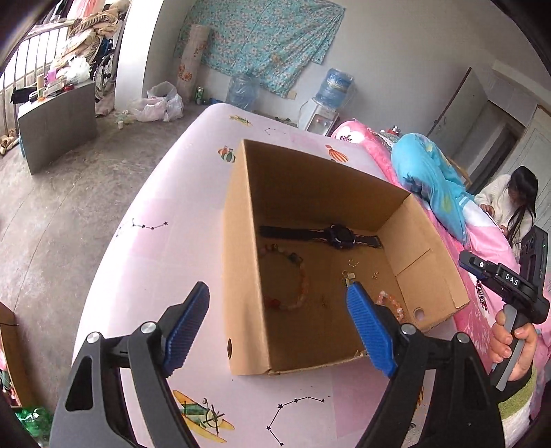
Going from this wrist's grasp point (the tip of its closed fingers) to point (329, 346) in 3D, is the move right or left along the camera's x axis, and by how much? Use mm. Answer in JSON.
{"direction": "right", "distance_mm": 62}

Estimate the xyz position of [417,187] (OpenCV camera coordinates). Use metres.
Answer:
(0.438, -0.137, 0.537)

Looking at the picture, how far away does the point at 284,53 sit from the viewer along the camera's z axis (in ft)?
4.676

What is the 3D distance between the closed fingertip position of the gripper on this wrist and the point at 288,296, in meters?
0.117

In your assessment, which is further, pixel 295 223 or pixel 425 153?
pixel 425 153

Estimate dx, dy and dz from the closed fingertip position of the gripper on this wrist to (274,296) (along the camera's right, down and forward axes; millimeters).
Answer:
(-1, 39, 103)

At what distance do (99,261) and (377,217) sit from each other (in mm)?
863

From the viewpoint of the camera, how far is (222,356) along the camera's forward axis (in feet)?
0.568

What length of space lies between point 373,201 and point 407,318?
0.207m

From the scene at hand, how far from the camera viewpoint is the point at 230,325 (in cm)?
17.5

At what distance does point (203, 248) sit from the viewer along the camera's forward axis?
23.9cm

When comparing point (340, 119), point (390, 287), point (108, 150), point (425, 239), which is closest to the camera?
point (425, 239)

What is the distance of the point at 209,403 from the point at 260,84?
2169 millimetres

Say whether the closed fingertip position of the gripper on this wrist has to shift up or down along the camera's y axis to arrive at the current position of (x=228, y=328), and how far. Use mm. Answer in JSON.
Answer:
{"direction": "down", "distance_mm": 56}

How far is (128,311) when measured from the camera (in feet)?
0.527

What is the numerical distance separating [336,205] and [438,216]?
0.455 m

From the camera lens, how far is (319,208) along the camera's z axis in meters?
0.312

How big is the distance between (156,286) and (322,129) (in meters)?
2.041

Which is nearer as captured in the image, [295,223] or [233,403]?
[233,403]

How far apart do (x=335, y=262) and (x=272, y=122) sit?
47.8 centimetres

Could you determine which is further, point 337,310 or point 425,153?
point 425,153

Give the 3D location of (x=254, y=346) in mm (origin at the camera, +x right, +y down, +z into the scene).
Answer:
(-13, 70, 116)

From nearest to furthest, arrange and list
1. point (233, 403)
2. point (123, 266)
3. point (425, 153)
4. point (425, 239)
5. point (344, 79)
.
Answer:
point (233, 403), point (123, 266), point (425, 239), point (425, 153), point (344, 79)

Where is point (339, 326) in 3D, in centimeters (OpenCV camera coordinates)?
(7.9, 11.7, 23.6)

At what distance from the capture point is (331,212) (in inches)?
12.69

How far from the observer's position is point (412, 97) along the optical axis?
1.586 metres

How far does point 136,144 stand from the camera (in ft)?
3.273
